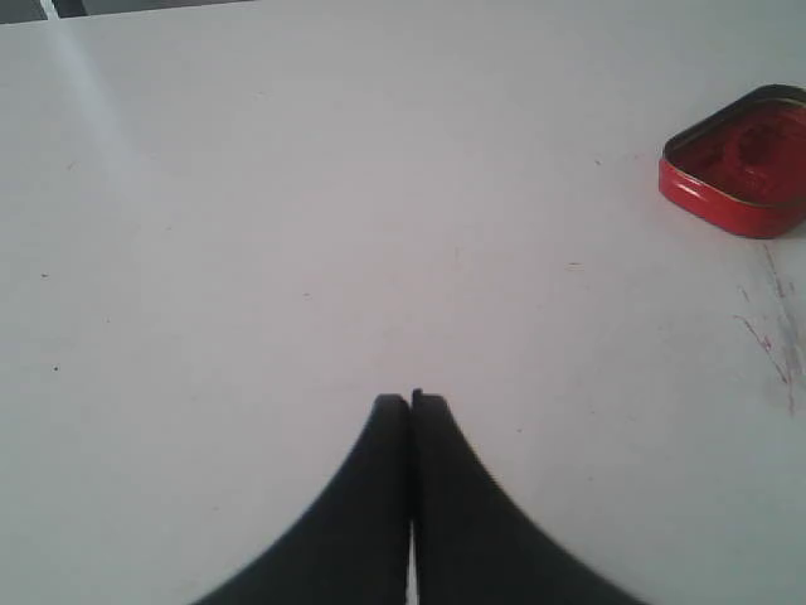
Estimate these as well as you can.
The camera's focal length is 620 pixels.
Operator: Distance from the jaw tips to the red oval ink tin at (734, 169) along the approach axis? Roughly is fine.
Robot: About 10 in.
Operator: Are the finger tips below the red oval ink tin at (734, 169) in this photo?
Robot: Yes.
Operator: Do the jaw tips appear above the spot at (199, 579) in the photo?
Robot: Yes.
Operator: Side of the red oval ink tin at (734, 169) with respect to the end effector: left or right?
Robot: Right, that's it.
